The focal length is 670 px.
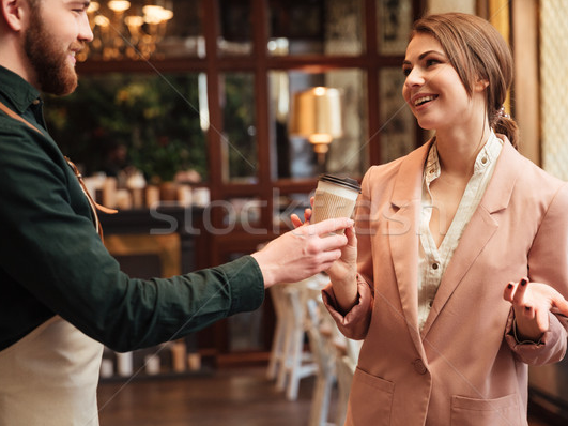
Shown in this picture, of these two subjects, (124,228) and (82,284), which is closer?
(82,284)

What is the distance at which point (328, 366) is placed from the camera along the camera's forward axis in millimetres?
3754

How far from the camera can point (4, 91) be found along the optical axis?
47.5 inches

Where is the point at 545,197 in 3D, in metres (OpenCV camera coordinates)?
(0.54, -0.03, 1.37)

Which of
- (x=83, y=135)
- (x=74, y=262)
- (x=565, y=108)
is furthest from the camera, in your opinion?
(x=83, y=135)

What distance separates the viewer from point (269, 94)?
5.95m

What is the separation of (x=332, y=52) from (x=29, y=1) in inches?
199

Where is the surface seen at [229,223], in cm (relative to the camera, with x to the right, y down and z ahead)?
(-48, 9, 590)

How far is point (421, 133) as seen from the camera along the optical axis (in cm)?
602

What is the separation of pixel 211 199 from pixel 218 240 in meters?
0.41

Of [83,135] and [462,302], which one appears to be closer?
[462,302]

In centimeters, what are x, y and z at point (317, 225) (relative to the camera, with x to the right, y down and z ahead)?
(6, 2, 130)

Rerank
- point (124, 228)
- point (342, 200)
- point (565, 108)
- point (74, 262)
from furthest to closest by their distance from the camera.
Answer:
point (124, 228) → point (565, 108) → point (342, 200) → point (74, 262)

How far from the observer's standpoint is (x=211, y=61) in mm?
5842

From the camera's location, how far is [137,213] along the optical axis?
5.43 meters

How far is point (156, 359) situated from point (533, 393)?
2947 millimetres

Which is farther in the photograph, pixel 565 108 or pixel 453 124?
pixel 565 108

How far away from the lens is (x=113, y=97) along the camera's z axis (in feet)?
23.2

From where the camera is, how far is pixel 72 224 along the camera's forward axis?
1118 mm

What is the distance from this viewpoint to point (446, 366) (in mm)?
1386

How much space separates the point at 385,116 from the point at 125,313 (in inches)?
205

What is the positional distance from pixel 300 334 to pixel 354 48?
107 inches

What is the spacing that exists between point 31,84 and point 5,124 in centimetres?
19
